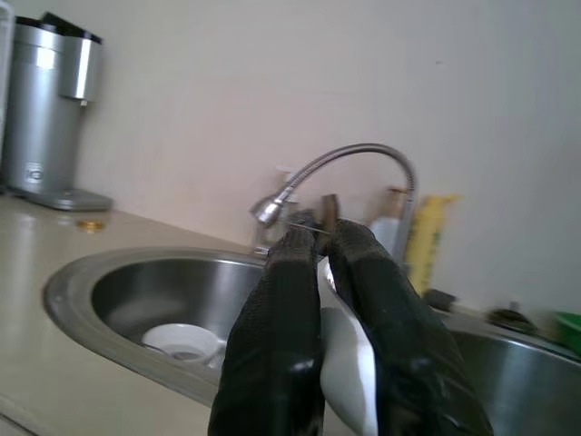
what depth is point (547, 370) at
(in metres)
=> It's roughly 0.509 m from the lens.
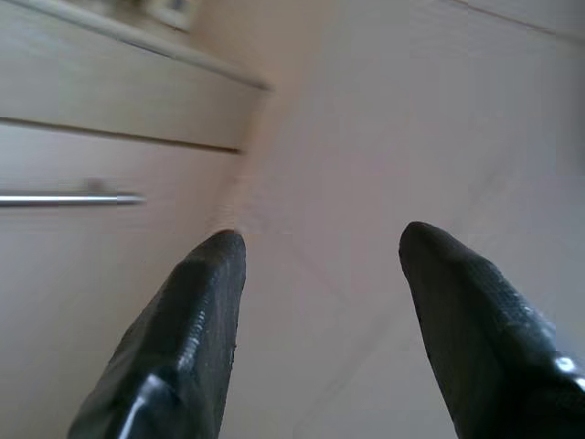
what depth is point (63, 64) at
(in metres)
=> It's roughly 0.246 m from the lens.
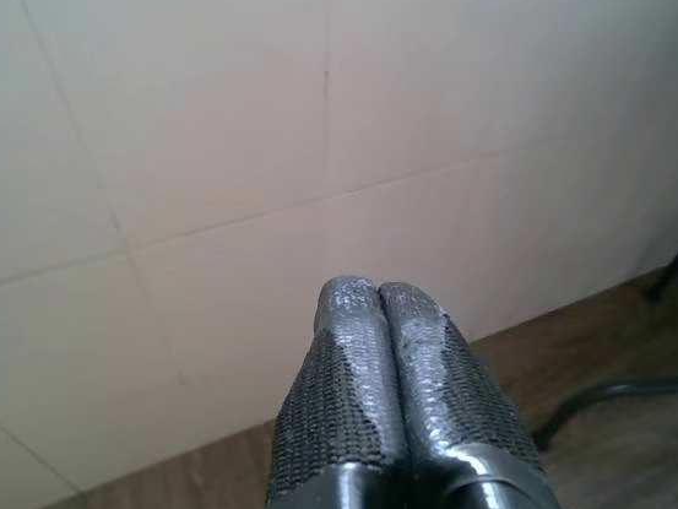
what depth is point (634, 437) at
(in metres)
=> It's roughly 0.802 m from the lens.
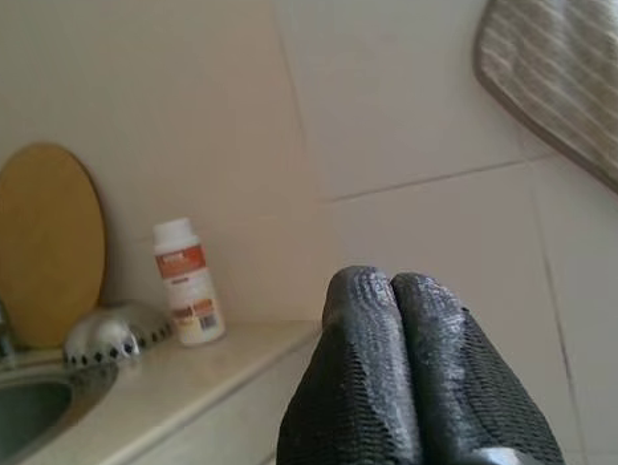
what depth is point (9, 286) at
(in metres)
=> It's roughly 0.795 m from the lens.
